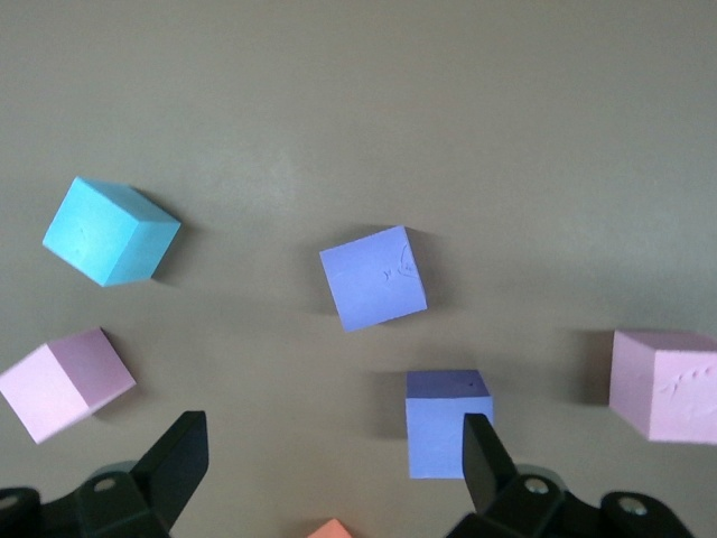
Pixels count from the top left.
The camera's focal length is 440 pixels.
If a vertical line swept across the image from right to left, which would it hit last: the pink block at x=73, y=374 or the purple foam cube at x=372, y=271?
1: the pink block
2: the purple foam cube
Answer:
1
With a left-right mirroring error, which side of the gripper would the pink block at x=73, y=374 show up on in the camera image, right or left?
1: left
2: right
Answer:
2
